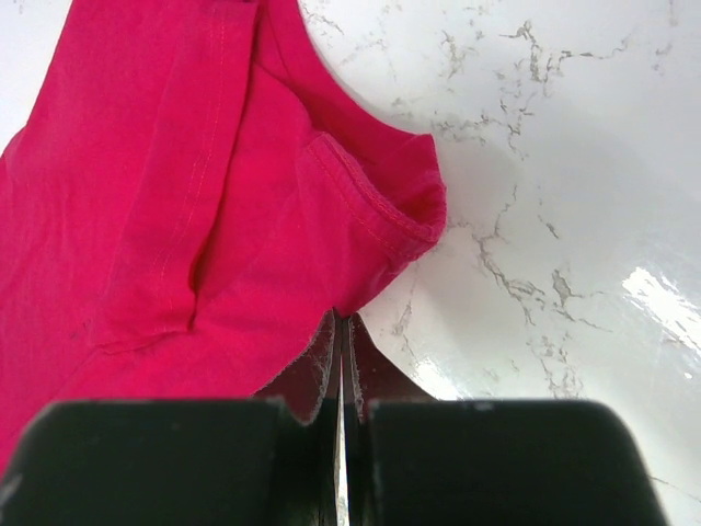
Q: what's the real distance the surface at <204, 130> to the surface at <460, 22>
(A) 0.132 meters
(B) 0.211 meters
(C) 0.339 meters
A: (A) 0.132 meters
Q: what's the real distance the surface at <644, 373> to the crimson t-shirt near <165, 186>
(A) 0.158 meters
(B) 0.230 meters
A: (B) 0.230 meters
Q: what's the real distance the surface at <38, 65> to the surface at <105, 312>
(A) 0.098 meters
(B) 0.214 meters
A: (B) 0.214 meters
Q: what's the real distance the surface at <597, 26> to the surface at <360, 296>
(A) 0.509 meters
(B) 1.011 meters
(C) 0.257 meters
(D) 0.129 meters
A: (D) 0.129 meters
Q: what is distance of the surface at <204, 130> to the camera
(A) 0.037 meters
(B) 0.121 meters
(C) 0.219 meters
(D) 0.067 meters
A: (C) 0.219 meters
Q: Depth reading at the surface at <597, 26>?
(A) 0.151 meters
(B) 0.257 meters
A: (A) 0.151 meters
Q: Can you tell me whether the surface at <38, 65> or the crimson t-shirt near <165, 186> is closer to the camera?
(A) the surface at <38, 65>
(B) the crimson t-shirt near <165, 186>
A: (B) the crimson t-shirt near <165, 186>
